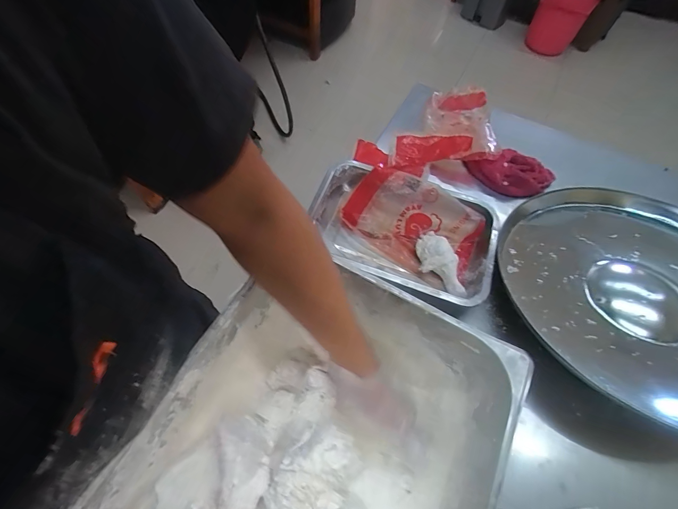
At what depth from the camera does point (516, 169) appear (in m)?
0.669

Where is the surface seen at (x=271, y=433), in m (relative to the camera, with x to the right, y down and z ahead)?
(-0.078, 0.205, 0.401)

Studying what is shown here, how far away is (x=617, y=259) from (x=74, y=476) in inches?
30.43

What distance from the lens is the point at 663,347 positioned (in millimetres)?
489

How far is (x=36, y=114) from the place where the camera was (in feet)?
0.478

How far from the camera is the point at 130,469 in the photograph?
326 millimetres

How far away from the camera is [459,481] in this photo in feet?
1.192

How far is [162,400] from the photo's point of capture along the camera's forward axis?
1.067 feet

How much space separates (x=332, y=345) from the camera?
378mm

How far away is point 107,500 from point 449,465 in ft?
1.125

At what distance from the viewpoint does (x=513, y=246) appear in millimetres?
604

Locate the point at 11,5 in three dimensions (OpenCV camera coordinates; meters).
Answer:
(-0.122, -0.093, 0.130)

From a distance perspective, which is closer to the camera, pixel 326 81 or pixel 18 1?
pixel 18 1

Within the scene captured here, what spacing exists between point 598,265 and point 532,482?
14.55 inches

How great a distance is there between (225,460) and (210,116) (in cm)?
30.8

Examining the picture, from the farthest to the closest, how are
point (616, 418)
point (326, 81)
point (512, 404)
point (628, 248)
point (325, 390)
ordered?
point (326, 81) → point (628, 248) → point (616, 418) → point (325, 390) → point (512, 404)

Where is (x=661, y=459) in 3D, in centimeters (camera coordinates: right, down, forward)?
(43.4, 27.5, 46.9)

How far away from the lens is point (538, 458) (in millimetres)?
455

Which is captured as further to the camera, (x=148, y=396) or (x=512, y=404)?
(x=512, y=404)

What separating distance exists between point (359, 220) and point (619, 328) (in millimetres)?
424

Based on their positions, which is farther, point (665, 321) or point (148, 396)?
point (665, 321)

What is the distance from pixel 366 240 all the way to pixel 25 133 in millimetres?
503

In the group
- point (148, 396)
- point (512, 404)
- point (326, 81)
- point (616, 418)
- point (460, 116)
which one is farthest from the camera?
point (326, 81)
